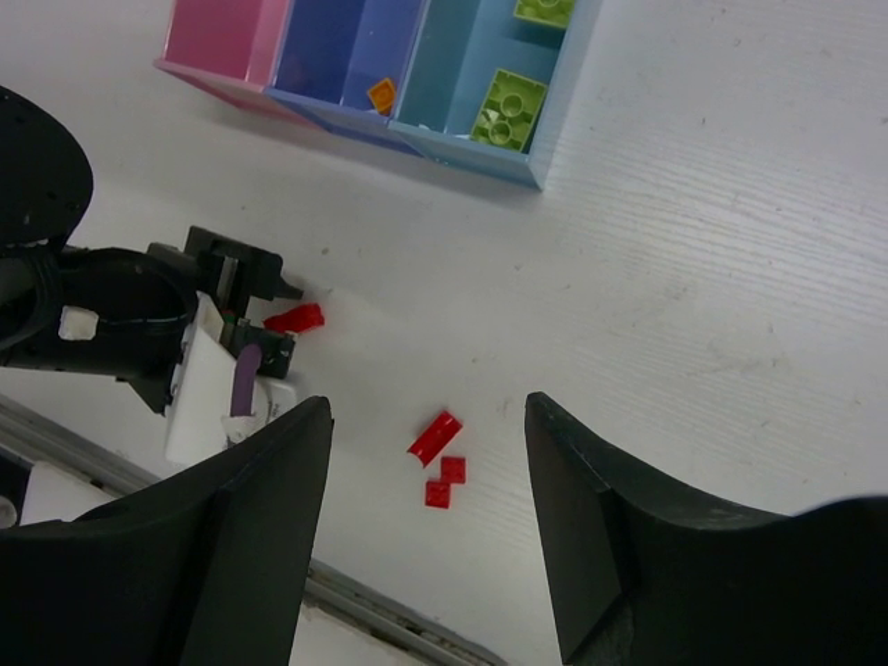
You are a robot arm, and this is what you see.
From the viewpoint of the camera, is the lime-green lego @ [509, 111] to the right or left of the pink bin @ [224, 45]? Right
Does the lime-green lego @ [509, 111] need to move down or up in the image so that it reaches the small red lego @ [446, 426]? Down
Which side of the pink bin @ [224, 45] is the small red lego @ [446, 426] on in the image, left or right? Right
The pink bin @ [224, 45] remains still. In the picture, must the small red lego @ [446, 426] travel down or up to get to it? Up
